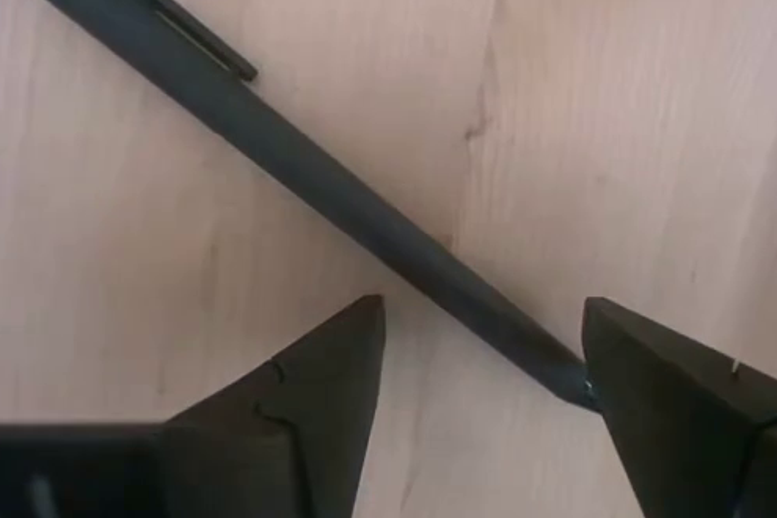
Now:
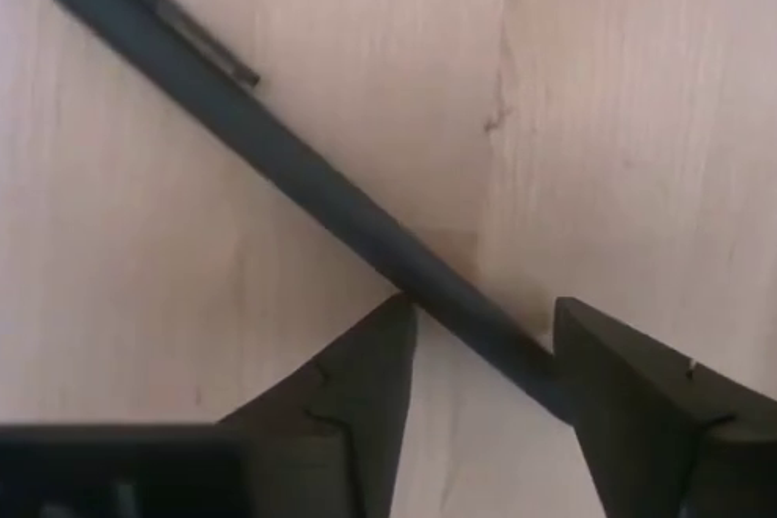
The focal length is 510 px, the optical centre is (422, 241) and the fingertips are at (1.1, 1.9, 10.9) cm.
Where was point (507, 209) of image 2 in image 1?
[483, 215]
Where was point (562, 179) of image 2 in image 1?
[537, 190]
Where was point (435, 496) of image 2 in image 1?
[397, 492]
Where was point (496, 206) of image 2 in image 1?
[473, 211]
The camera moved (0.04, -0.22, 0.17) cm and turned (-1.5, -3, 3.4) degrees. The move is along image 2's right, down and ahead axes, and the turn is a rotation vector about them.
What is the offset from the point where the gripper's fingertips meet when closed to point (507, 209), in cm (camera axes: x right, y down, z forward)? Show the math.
Same point in image 1: (483, 215)
Lens distortion: small
Without the rotation = (483, 215) rotated by (1.5, 3, -3.4) degrees = (508, 197)
Parallax in y = 197 − 209 = -12 px
Pixels from centre = 197 − 241 = -44 px
Depth = (focal length × move down − pixels from centre × move ahead) ÷ parallax = (510 × (-0.22) − (-44) × 0.17) ÷ (-12) = (-112.2 − (-7.48)) ÷ (-12) = -104.72 ÷ (-12) = 8.7 cm
Right of the camera = (x − centre x) × depth ÷ focal length = (507 − 422) × 8.7 ÷ 510 = 1.4 cm
Down from the camera = (y − centre y) × depth ÷ focal length = (209 − 241) × 8.7 ÷ 510 = -0.5 cm
Offset = (right, down, depth) − fingertips = (1.4, -0.5, 8.7) − (1.1, 1.9, 10.9) = (0.3, -2.4, -2.2) cm
Between the fingers? no
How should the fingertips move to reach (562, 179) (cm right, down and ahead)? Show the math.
Same point in image 1: (537, 190)
Lens distortion: small
Without the rotation = (537, 190) rotated by (1.5, 3, -3.4) degrees = (562, 168)
Parallax in y = 168 − 179 = -11 px
Pixels from centre = 168 − 241 = -73 px
Depth = (focal length × move down − pixels from centre × move ahead) ÷ parallax = (510 × (-0.22) − (-73) × 0.17) ÷ (-11) = (-112.2 − (-12.41)) ÷ (-11) = -99.79 ÷ (-11) = 9.1 cm
Right of the camera = (x − centre x) × depth ÷ focal length = (562 − 422) × 9.1 ÷ 510 = 2.5 cm
Down from the camera = (y − centre y) × depth ÷ focal length = (179 − 241) × 9.1 ÷ 510 = -1.1 cm
Offset = (right, down, depth) − fingertips = (2.5, -1.1, 9.1) − (1.1, 1.9, 10.9) = (1.4, -3.0, -1.8) cm
Between the fingers? no
